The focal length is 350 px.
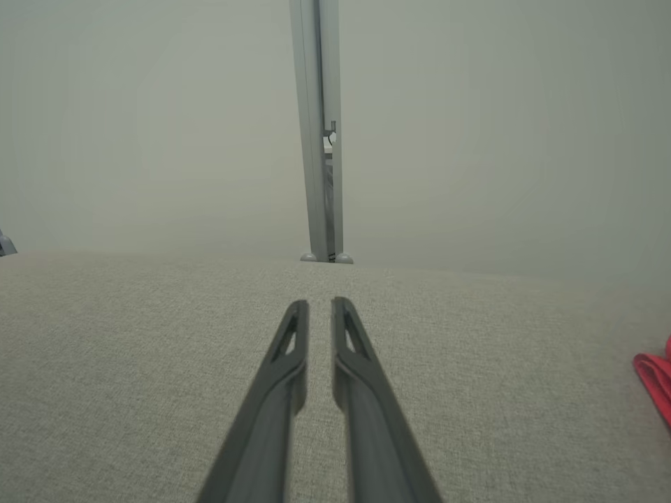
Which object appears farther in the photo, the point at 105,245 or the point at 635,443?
the point at 105,245

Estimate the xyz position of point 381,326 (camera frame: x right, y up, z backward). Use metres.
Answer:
(0.040, -0.065, -0.295)

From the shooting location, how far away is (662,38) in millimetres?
470

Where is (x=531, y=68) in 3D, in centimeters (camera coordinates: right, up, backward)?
(28.4, 26.5, -52.8)

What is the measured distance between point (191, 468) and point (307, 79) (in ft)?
1.974

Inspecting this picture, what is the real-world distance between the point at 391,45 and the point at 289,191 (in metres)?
0.301

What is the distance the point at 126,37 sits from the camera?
63.5cm

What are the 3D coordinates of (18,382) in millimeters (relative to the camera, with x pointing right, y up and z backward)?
(-254, -104, -247)

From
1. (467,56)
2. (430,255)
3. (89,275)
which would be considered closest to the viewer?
(89,275)

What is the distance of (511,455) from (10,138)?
1.116 m

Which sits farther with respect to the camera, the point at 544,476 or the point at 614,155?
the point at 614,155

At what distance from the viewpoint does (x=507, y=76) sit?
0.541 metres

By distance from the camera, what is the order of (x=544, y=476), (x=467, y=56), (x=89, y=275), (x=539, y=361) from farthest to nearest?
(x=467, y=56) > (x=89, y=275) > (x=539, y=361) > (x=544, y=476)

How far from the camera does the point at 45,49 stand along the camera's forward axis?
0.669m

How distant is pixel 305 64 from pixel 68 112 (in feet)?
1.762

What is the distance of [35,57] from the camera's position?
0.680 m

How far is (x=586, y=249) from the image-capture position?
0.606 metres

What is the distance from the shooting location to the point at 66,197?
0.815 m

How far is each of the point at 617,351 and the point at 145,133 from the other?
0.820 metres

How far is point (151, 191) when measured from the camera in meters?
0.761

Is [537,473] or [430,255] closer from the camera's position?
[537,473]

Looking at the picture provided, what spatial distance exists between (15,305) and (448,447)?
474 mm

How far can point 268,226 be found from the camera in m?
0.738
